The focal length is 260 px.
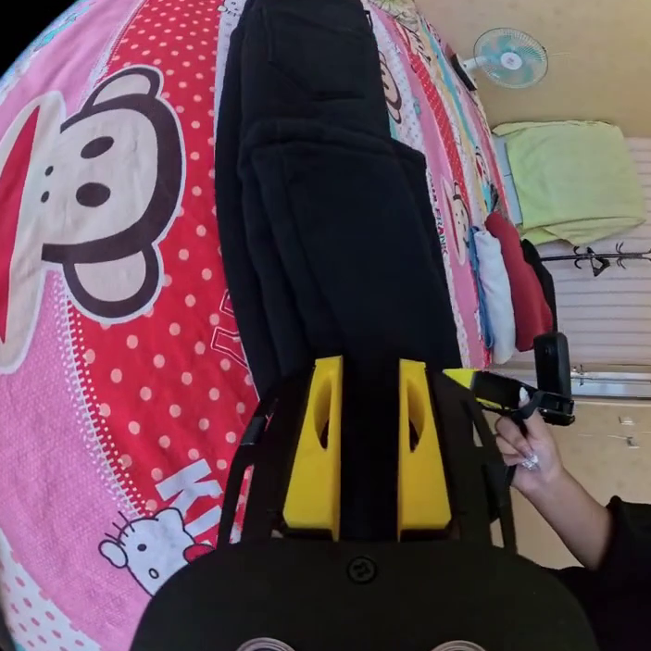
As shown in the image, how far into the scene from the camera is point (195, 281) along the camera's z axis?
15.4 centimetres

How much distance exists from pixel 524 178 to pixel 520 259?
1628 mm

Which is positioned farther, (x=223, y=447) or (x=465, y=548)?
(x=223, y=447)

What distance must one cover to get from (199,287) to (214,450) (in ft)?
0.328

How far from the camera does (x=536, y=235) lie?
1.538 metres

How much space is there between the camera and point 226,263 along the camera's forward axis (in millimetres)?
162

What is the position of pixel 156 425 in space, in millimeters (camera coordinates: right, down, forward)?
(-99, 51, 126)

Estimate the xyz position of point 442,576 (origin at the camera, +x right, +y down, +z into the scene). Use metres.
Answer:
(0.022, 0.051, 0.033)

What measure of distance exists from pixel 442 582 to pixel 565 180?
7.824ft

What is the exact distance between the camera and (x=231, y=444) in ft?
0.496

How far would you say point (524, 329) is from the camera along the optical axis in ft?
1.658

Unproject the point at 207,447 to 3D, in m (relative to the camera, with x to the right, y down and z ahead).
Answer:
(-0.075, 0.071, 0.142)

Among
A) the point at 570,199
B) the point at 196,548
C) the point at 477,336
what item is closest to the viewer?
the point at 196,548

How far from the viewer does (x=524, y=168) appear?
1384mm

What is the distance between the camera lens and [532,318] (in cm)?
49.7

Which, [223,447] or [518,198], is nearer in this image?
[223,447]

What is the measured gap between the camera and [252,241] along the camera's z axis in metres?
0.162

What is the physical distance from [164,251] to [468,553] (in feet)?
0.630

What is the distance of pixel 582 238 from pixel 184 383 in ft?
8.255

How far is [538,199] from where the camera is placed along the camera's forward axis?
138.8 cm

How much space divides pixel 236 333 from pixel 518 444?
0.956 ft

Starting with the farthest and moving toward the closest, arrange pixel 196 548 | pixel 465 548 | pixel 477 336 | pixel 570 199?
pixel 570 199 → pixel 477 336 → pixel 196 548 → pixel 465 548

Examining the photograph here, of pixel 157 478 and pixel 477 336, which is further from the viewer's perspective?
pixel 477 336
